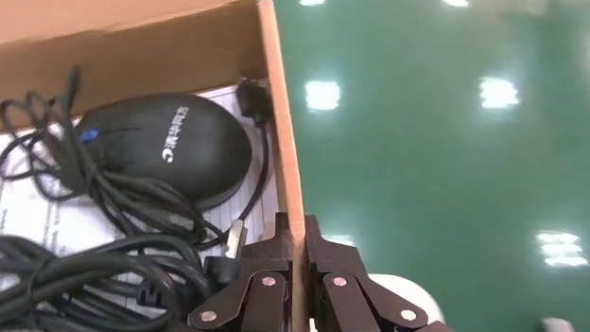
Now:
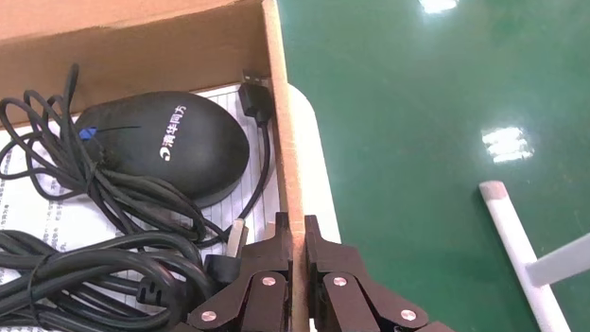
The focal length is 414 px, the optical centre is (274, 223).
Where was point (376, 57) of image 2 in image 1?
[452, 181]
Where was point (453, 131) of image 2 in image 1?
[521, 262]
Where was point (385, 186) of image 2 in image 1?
[450, 308]
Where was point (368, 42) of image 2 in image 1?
[445, 166]
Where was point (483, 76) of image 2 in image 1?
[554, 212]
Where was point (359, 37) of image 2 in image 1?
[437, 160]
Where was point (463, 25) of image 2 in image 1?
[537, 161]
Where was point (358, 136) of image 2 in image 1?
[429, 255]
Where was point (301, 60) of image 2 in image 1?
[381, 175]
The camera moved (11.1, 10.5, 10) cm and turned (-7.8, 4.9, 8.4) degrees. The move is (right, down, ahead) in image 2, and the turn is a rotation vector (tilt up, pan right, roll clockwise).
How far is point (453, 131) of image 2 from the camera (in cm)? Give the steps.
In image 1: (521, 262)
Lens distortion: small
Without the rotation = (521, 262) rotated by (7.8, -4.9, -8.4) degrees = (475, 173)
Parallax in y = 173 − 131 = 42 px
Pixels from centre = 173 − 223 = -50 px
Depth = (focal length × move down − pixels from centre × move ahead) / parallax = (414 × 10.5 − (-50) × 10) / 42 = (4347 − (-500)) / 42 = 4847 / 42 = 115.4 cm
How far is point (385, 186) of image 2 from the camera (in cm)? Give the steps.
In image 1: (450, 308)
Lens distortion: small
Without the rotation = (450, 308) rotated by (7.8, -4.9, -8.4) degrees = (413, 226)
Parallax in y = 226 − 186 = 40 px
Pixels from centre = 226 − 223 = 3 px
Depth = (focal length × move down − pixels from centre × move ahead) / parallax = (414 × 10.5 − 3 × 10) / 40 = (4347 − 30) / 40 = 4317 / 40 = 107.9 cm
